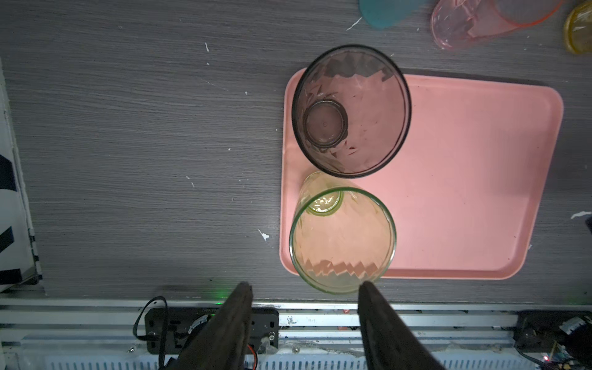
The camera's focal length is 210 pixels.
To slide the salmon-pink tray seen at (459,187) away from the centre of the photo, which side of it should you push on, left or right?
Left.
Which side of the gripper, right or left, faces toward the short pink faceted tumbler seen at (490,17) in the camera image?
Right.
